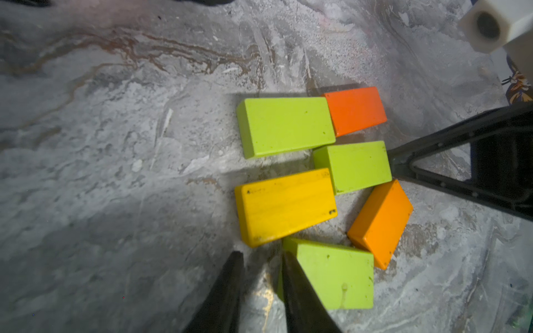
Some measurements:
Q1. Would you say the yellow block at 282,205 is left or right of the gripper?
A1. The answer is right.

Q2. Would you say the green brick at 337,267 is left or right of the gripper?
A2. The answer is right.

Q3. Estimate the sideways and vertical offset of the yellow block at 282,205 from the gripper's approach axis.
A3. It's 0.4 in right and 0.9 in up in the gripper's frame.

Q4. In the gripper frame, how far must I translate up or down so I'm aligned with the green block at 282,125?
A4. The TCP, moving up or down in the gripper's own frame to center on the green block at 282,125, needs to go 2.2 in up.

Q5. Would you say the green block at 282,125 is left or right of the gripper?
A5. The answer is right.

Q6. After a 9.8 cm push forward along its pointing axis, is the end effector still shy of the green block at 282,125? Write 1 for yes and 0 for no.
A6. 0

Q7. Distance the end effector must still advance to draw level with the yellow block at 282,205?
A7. About 0.5 in along the axis.

